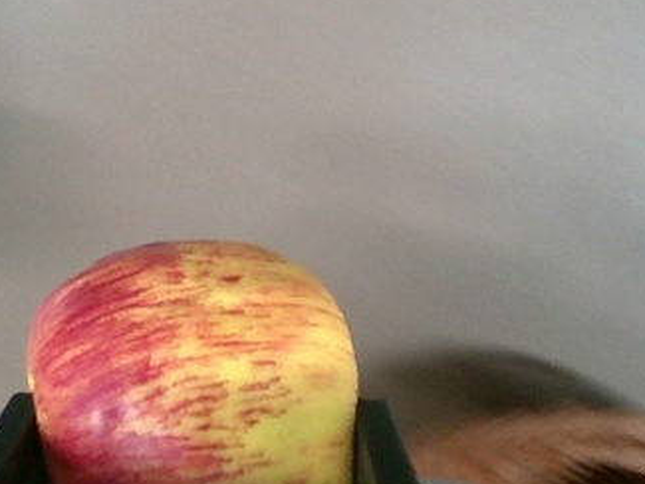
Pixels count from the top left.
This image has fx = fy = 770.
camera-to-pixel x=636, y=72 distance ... 35.4 cm
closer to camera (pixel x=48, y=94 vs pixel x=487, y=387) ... pixel x=48, y=94
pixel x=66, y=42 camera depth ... 32.2 cm
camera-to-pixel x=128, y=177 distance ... 34.1 cm
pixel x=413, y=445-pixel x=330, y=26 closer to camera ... pixel x=330, y=26
